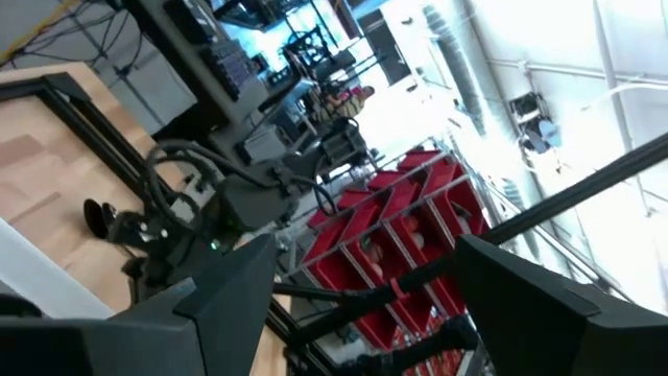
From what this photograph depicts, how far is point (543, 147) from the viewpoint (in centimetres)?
288.7

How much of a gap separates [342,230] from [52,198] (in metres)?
2.43

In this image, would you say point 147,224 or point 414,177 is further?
point 414,177

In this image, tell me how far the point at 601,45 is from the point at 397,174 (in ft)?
6.44

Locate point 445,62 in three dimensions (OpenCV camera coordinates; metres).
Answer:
(1.490, -1.776, 4.631)

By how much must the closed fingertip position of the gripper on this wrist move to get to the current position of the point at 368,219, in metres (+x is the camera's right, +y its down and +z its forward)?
(0.248, 0.210, 2.612)

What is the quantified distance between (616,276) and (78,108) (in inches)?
204.98

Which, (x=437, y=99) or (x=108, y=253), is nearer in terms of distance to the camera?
(x=108, y=253)

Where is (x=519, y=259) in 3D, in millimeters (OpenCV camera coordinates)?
(46, 17, 85)

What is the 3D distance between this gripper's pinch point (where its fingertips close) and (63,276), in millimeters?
435

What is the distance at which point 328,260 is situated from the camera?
2.67 metres

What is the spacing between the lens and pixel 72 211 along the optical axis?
19.79 inches

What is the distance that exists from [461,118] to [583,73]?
174.9cm

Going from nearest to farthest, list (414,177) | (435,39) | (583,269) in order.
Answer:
(414,177)
(583,269)
(435,39)

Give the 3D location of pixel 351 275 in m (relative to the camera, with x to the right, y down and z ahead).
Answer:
(0.114, 0.666, 2.688)

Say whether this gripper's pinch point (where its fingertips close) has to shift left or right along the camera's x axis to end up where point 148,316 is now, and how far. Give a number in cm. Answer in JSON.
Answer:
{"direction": "left", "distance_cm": 4.3}

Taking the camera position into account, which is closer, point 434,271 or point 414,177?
point 434,271

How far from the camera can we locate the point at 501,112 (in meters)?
4.77

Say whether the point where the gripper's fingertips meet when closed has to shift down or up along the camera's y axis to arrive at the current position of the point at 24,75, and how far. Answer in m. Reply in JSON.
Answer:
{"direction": "up", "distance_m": 0.207}

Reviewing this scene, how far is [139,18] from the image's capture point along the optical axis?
0.85 metres

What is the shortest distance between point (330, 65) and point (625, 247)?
3.98 meters

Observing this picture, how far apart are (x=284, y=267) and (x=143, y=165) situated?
220.3cm

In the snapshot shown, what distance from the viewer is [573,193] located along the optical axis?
0.72 metres

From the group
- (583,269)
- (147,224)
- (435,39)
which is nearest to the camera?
(147,224)

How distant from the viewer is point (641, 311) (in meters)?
0.06

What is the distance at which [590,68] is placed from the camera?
10.172ft

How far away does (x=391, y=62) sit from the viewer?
4.69 meters
